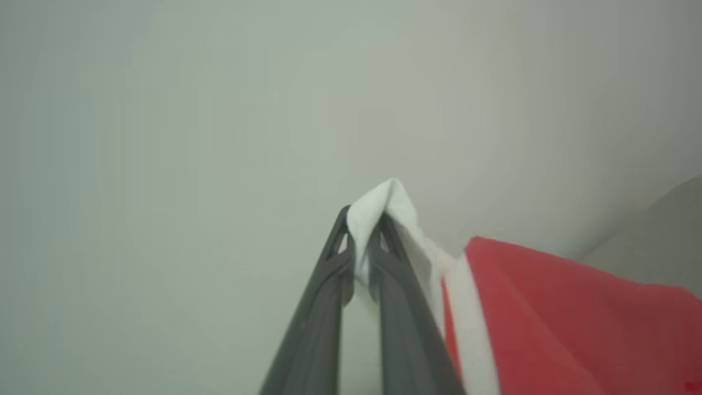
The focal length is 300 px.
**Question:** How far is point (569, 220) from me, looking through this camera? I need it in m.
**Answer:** ~0.601m

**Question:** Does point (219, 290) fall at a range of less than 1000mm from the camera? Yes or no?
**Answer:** yes

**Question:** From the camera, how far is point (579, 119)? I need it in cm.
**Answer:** ~58.0cm

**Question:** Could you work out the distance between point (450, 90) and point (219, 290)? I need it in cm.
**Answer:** ~48.0cm

